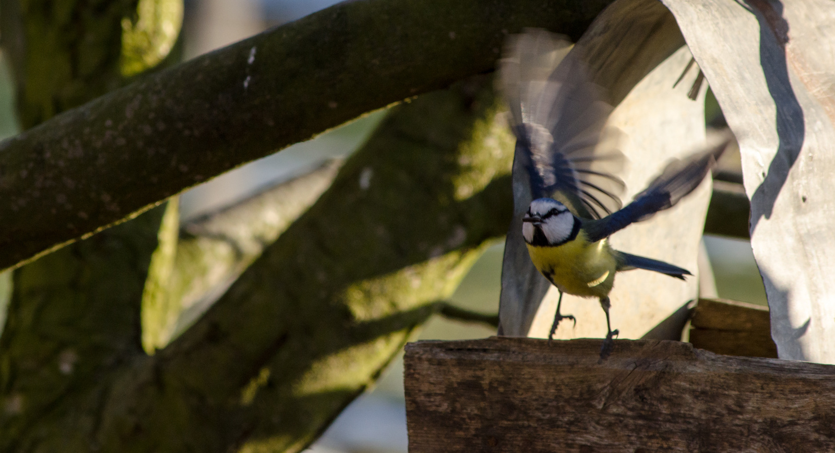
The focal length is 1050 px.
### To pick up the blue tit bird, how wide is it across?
The breadth of the blue tit bird is about 2.8 inches.

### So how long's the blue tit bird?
The object referred to as the blue tit bird is roughly 4.7 inches long.

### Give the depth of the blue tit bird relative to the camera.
The camera's distance to the blue tit bird comes out to 15.9 inches.

